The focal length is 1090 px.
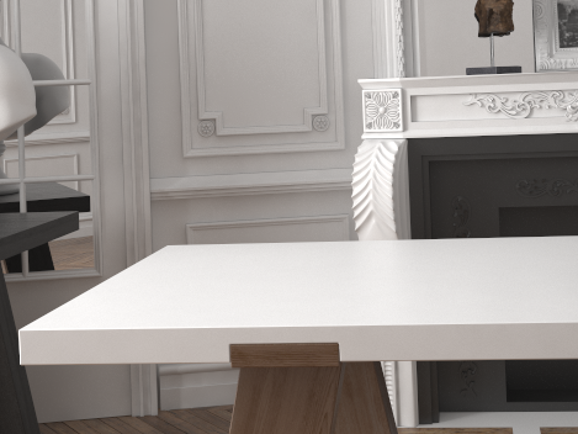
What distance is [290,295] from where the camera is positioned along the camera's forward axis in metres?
2.07

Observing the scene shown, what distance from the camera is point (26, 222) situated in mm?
3391

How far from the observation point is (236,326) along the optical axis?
184 centimetres

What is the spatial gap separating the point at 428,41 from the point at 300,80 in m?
0.49

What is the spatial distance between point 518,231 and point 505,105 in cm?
59

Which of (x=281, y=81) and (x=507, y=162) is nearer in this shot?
(x=507, y=162)

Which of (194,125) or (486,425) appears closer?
(486,425)

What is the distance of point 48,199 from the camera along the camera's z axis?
3.87 meters

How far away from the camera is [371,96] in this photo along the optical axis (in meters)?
3.60

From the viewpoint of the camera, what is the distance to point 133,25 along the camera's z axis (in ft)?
12.5

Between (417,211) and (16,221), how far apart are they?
127 cm

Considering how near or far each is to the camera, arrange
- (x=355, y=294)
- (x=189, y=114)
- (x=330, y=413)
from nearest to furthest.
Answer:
(x=330, y=413) → (x=355, y=294) → (x=189, y=114)

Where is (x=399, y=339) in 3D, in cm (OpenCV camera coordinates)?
(18, 19, 179)

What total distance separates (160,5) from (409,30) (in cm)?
90

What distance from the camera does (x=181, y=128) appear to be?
3945 mm

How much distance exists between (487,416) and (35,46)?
78.4 inches

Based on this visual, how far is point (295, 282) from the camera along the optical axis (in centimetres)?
219

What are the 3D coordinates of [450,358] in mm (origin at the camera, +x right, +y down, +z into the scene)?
(259, 223, 1782)

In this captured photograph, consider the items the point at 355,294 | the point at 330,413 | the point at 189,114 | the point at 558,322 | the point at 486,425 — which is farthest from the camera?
the point at 189,114

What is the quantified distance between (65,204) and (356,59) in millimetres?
1155

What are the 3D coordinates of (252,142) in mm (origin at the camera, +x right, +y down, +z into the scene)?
(-134, -271, 3977)

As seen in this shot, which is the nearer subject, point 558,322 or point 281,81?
point 558,322

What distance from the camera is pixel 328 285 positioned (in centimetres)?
214
